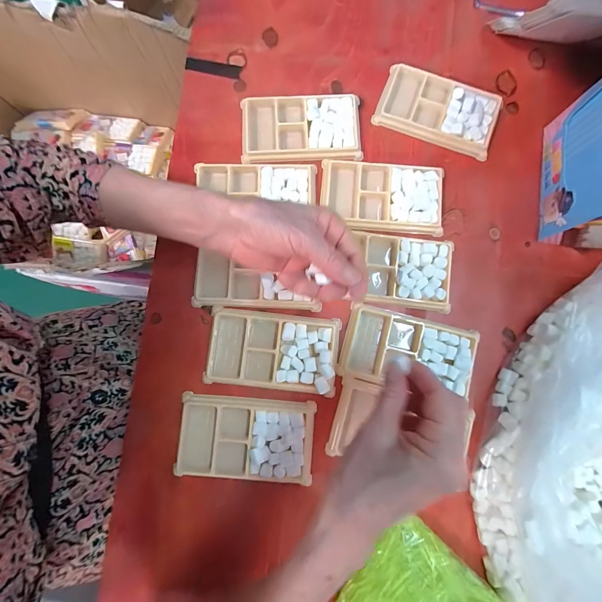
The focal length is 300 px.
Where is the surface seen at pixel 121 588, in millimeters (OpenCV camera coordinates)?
(-174, 278, 289)

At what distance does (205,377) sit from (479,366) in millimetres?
291

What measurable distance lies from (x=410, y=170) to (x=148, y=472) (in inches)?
16.68

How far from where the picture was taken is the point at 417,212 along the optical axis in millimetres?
328

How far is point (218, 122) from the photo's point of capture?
35.5 cm

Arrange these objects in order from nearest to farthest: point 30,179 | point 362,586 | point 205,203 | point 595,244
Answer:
point 205,203 < point 30,179 < point 362,586 < point 595,244

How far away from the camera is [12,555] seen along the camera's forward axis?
21.7cm

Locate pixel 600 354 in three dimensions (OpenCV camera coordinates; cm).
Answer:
(25.8, 4.6, 25.7)

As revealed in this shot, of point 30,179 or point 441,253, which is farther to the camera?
point 441,253

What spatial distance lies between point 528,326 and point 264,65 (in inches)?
16.99

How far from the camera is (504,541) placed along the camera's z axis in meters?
0.278

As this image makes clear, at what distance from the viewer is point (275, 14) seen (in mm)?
380

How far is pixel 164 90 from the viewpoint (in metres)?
0.584

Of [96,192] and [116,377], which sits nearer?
[96,192]

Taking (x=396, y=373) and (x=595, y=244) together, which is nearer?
(x=396, y=373)

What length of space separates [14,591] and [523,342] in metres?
0.477

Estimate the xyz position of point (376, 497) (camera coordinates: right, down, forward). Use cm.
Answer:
(4.3, 11.3, 17.2)

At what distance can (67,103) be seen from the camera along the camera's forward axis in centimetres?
64.9

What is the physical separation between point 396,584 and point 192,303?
327mm

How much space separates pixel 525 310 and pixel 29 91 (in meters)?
0.971

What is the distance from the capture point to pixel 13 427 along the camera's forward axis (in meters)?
0.220

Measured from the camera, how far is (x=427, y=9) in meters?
0.379

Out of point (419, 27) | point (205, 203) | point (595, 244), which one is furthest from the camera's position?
point (419, 27)
